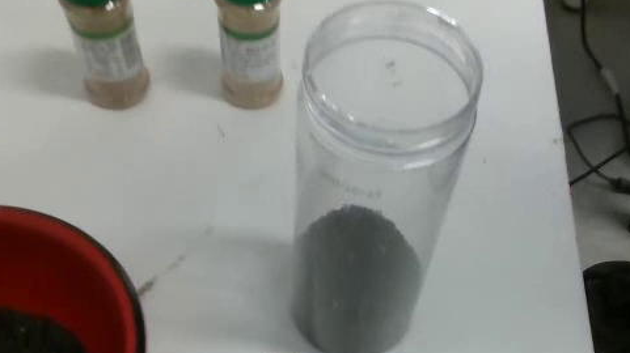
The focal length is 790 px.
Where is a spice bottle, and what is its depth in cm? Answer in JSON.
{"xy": [94, 0], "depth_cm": 40.7}
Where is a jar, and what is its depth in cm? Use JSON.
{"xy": [390, 67], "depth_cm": 28.3}
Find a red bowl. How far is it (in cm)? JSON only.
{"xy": [21, 259], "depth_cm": 37.5}
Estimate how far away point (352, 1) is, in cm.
53.1
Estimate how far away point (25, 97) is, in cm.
47.4
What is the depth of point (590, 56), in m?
1.279
